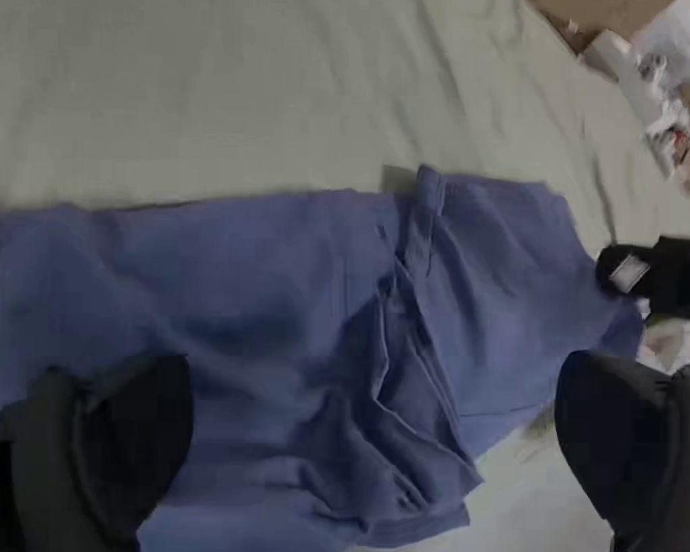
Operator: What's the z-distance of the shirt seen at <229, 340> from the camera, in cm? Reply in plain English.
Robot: Measured from the camera, the shirt seen at <229, 340> is 15.3cm away.
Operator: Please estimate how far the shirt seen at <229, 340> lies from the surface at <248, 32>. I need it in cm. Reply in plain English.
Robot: Measured point to point, the shirt seen at <229, 340> and the surface at <248, 32> are 19.3cm apart.
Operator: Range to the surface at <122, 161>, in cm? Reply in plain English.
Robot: Seen from the camera, the surface at <122, 161> lies at a depth of 15.6cm.
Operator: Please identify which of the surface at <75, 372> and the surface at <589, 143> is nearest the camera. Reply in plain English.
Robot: The nearer to the camera, of the surface at <75, 372> and the surface at <589, 143>, is the surface at <75, 372>.
